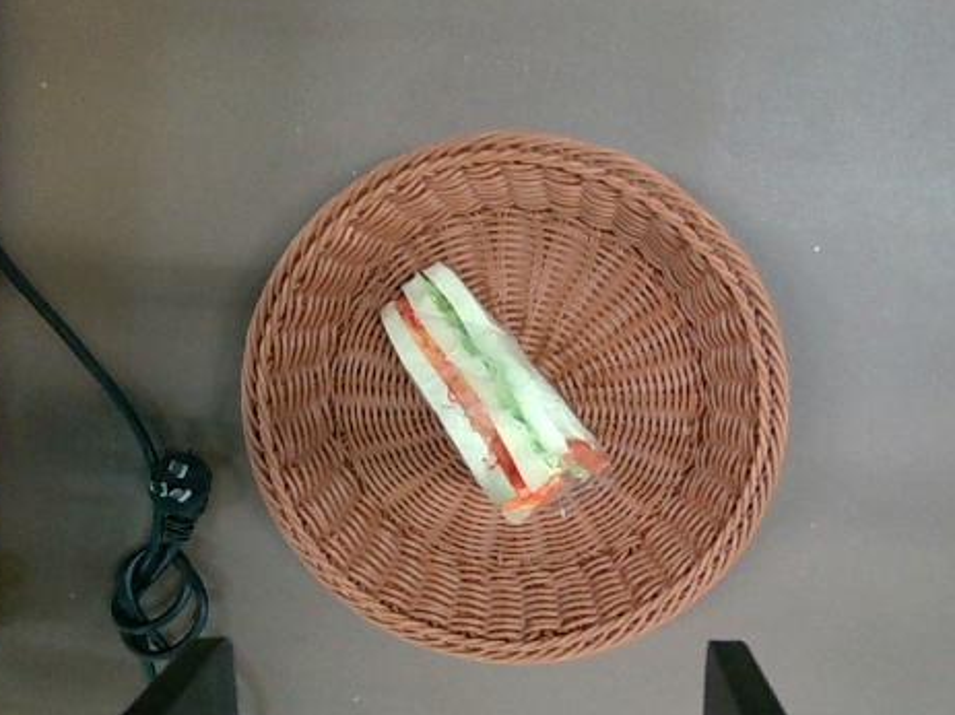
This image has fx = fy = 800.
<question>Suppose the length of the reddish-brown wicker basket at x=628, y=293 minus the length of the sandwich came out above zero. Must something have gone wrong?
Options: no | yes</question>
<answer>no</answer>
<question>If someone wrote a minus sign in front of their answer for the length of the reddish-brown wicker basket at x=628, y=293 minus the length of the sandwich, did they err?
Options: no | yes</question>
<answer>yes</answer>
